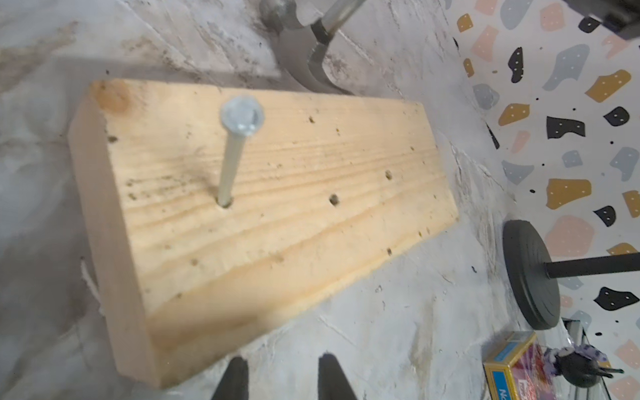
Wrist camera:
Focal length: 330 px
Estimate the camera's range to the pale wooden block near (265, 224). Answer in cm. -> 11.4
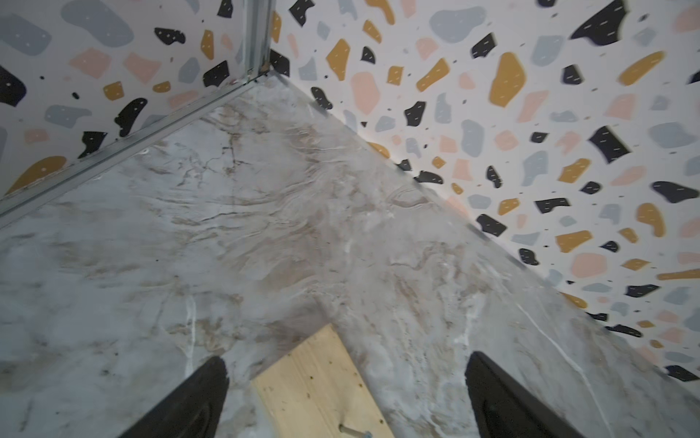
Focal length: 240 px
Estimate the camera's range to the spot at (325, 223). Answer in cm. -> 33.7
